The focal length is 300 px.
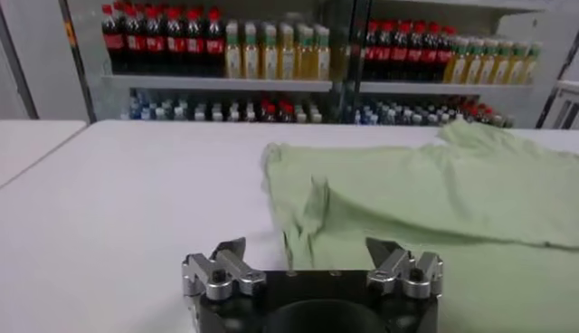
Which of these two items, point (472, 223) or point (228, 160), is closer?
point (472, 223)

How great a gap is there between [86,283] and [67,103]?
1898 millimetres

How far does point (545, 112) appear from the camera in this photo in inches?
53.18

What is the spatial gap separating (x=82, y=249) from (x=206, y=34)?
1.040m

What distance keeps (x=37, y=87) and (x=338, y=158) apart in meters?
1.939

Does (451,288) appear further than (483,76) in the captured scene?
No

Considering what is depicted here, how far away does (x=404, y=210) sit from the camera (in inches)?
13.54

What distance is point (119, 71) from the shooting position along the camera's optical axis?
3.696ft

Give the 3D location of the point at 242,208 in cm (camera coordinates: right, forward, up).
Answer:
(-5.2, 33.2, -4.1)

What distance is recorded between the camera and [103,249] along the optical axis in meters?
0.264

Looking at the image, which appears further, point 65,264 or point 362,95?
point 362,95

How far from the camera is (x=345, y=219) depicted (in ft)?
1.069

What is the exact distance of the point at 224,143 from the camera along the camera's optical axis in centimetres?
47.4

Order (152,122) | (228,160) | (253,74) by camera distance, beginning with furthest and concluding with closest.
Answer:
(253,74) → (152,122) → (228,160)

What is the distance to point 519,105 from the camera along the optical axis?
58.81 inches

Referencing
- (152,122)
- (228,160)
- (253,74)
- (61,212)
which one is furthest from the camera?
(253,74)

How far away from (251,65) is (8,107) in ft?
4.718

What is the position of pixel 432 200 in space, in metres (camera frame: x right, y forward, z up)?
(0.178, 0.369, -0.036)

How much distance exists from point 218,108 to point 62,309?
46.53 inches

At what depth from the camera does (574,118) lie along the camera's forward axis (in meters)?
2.163

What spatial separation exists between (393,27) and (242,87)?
2.219ft

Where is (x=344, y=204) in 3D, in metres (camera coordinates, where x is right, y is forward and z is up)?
(0.062, 0.338, -0.038)

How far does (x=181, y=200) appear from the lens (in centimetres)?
33.7
